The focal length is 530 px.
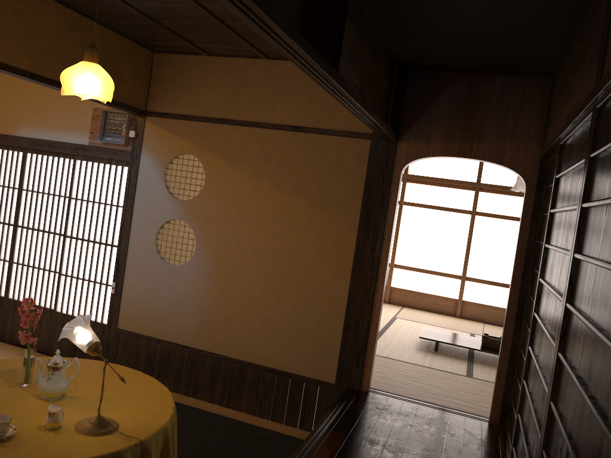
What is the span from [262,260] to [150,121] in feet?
5.57

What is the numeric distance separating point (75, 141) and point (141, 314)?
1.81 metres

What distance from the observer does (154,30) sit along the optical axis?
420cm

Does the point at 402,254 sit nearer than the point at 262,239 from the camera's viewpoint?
No

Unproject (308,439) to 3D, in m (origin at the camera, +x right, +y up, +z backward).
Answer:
(0.02, -1.39, -3.24)

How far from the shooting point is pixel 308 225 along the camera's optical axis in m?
4.39

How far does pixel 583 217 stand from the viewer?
79.2 inches

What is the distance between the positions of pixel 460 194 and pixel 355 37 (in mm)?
9732

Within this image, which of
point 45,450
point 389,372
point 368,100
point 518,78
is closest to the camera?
point 45,450

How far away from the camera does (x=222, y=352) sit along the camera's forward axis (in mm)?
4625

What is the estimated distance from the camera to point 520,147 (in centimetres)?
389

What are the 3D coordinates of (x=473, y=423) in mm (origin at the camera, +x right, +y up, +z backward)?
(1237, -1543, -3894)

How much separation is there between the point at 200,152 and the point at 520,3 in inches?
115

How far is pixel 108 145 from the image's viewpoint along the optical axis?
5.03 m

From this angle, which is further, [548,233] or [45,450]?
[548,233]

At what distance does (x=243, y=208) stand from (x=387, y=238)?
1278 mm

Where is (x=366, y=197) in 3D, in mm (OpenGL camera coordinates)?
(490, 133, -4240)

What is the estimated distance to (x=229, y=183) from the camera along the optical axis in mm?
4633

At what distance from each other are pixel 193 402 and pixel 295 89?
2842mm

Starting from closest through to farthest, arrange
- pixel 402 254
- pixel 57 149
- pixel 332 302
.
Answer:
pixel 332 302 → pixel 57 149 → pixel 402 254

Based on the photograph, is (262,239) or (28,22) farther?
(262,239)

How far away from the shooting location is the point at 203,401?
4.65 metres

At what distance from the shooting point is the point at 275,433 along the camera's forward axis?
4.22 meters
